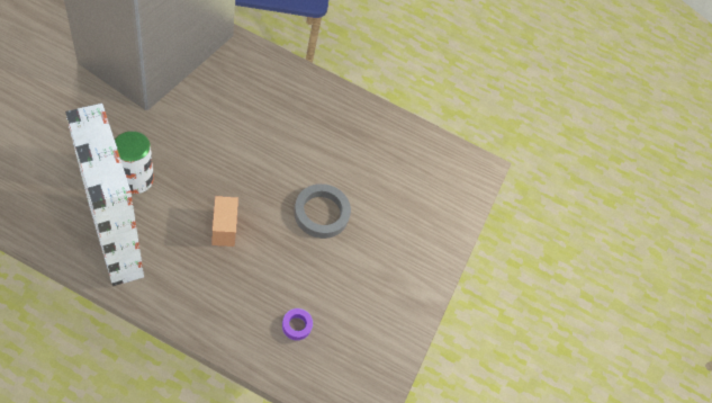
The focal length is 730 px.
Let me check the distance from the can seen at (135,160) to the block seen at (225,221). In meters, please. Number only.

0.19

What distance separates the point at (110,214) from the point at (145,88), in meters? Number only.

0.42

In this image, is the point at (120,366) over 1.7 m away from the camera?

Yes.

